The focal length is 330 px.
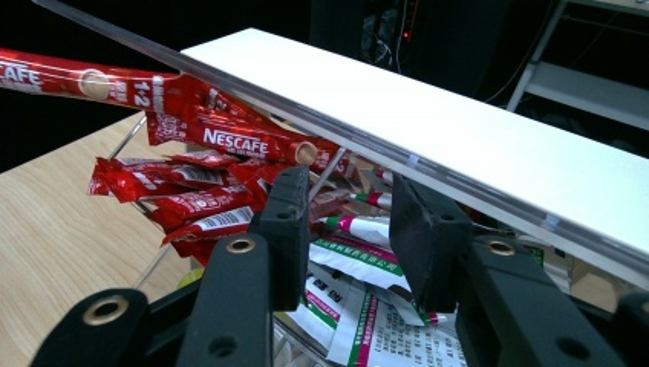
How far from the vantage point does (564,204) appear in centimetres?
10.5

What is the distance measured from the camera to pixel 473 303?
0.07 m

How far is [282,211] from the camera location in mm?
78

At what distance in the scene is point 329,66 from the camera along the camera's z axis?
0.21m

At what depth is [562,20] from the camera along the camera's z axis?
144.3cm

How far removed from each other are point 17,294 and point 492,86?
192.3 cm

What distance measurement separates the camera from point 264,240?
0.07 metres

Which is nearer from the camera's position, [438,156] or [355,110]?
[438,156]

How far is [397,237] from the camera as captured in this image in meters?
0.10

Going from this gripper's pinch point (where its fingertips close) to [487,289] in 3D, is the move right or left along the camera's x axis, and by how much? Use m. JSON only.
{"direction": "right", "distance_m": 0.022}

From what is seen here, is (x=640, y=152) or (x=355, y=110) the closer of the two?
(x=355, y=110)

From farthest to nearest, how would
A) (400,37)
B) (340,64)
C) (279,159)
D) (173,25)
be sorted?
(400,37)
(173,25)
(340,64)
(279,159)

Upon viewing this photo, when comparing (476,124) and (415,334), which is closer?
(415,334)

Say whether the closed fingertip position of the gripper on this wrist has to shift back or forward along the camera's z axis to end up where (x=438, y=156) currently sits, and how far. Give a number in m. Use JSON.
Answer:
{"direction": "forward", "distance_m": 0.022}

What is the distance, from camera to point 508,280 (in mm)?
60

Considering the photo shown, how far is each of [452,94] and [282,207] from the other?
145mm

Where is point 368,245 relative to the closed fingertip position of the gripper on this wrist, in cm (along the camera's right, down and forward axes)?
(1.2, 2.3, 4.7)

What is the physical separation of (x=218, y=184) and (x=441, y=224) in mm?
140

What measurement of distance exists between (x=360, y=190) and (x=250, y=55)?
0.368ft

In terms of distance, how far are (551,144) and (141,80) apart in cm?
20.5

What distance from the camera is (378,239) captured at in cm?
15.3

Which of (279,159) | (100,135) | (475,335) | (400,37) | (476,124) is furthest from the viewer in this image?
(400,37)

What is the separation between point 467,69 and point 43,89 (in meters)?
1.59

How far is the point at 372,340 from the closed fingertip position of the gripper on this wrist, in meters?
0.06

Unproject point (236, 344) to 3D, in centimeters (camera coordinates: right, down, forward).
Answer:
(-1.3, 2.3, 4.7)

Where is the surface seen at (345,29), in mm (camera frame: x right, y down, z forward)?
(82, -594, 1283)

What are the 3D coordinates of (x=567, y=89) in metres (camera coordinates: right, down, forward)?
(1.096, -0.423, 1.487)
